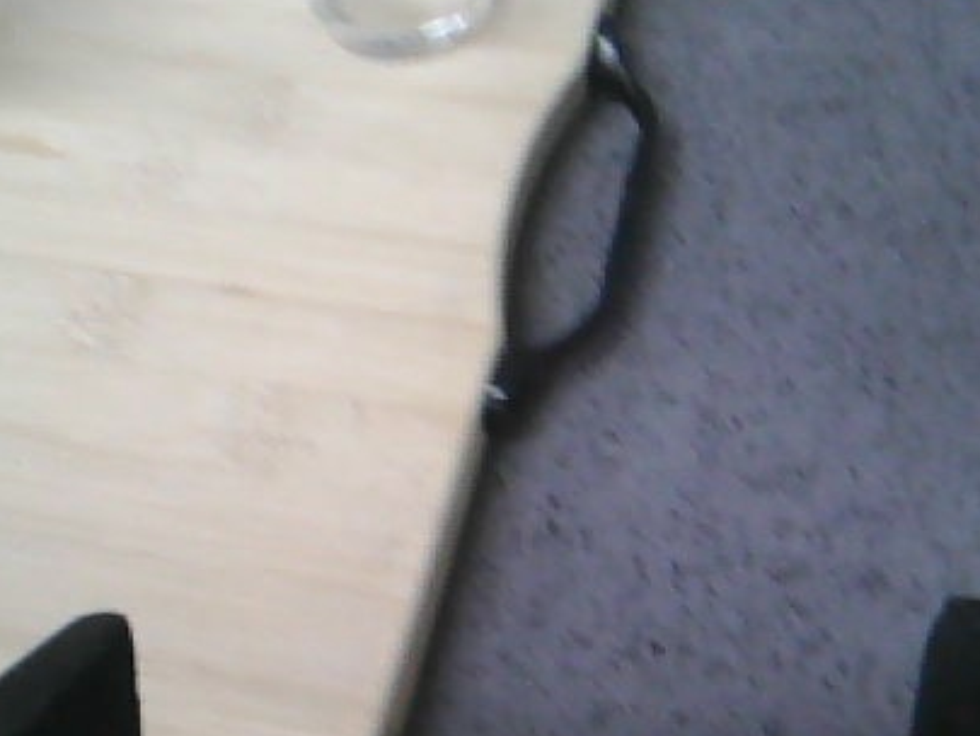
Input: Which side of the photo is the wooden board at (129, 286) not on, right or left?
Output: Right.
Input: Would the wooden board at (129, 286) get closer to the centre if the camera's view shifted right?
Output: No.
